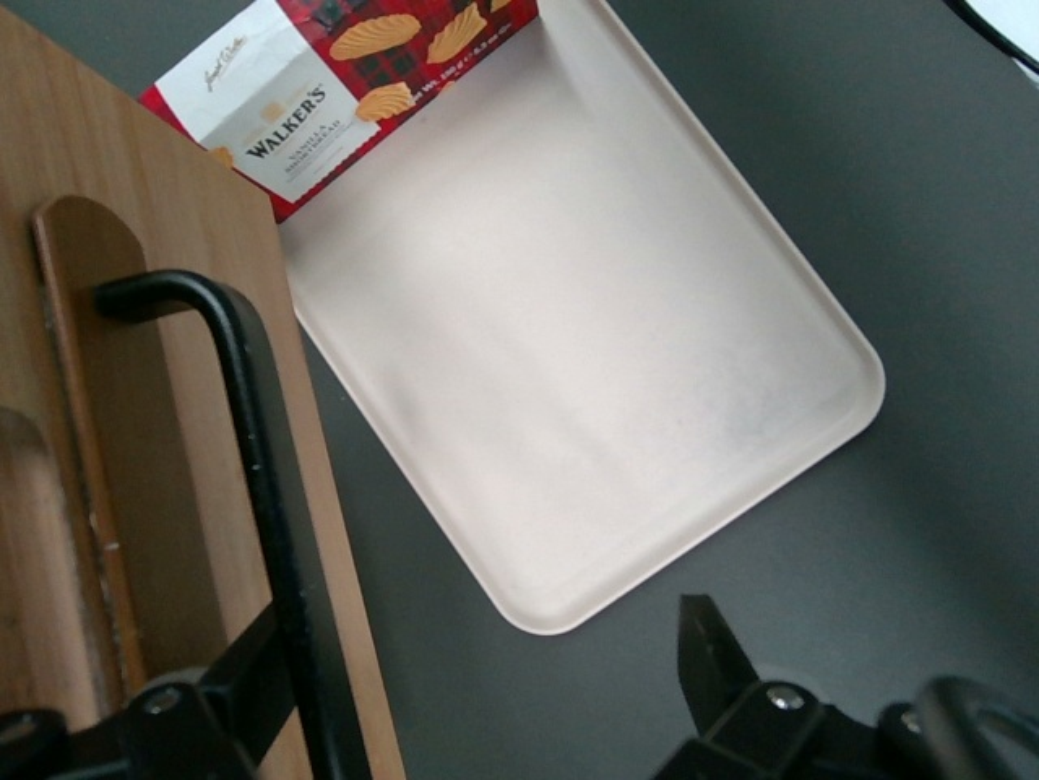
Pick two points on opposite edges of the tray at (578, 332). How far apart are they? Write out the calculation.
Actual size ≈ 31.7 cm
Edges: (412, 120), (722, 527)
Size in the image = √((722 - 412)² + (527 - 120)²) = 512 px
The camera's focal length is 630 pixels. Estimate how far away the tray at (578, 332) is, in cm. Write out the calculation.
Distance = focal length · actual size / size in the image = 630 · 31.7 / 512 = 39.0 cm
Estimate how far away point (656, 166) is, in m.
0.38
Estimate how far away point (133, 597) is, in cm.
12.7
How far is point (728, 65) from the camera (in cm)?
37.5
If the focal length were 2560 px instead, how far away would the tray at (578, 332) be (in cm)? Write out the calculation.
Distance = focal length · actual size / size in the image = 2560 · 31.7 / 512 = 158.5 cm
